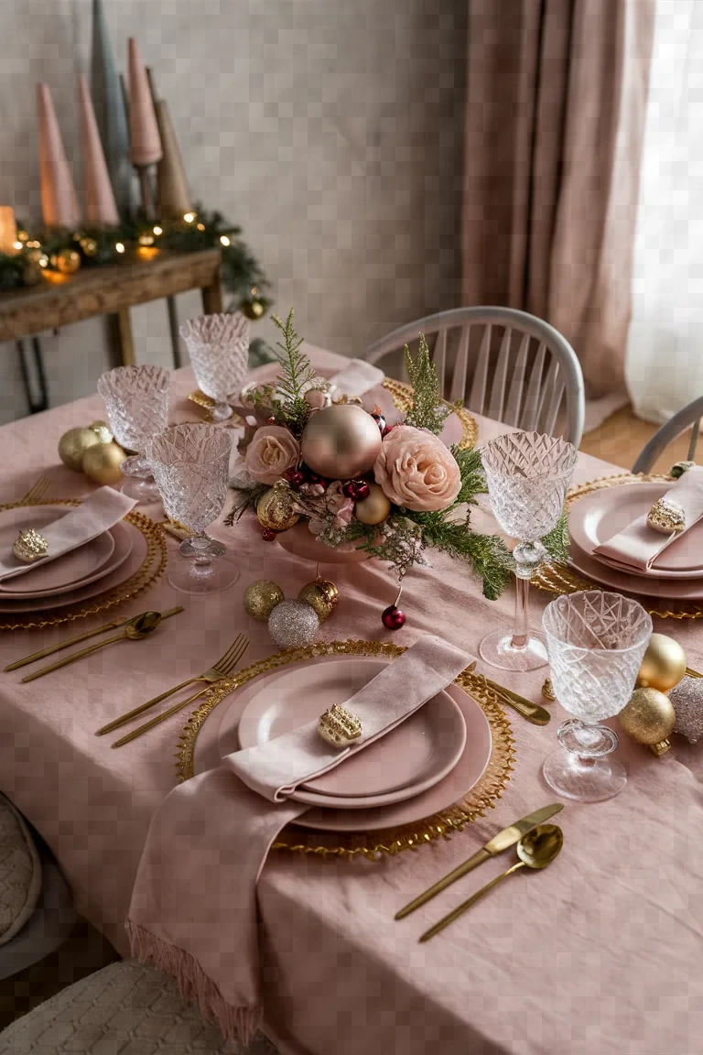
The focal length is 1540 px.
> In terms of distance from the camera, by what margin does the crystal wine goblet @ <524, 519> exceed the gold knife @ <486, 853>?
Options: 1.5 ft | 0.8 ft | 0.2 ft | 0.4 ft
0.8 ft
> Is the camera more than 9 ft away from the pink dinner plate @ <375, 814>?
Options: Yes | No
No
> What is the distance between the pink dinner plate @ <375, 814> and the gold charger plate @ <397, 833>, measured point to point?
0.1 ft
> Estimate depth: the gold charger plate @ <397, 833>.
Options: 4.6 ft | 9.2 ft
4.6 ft
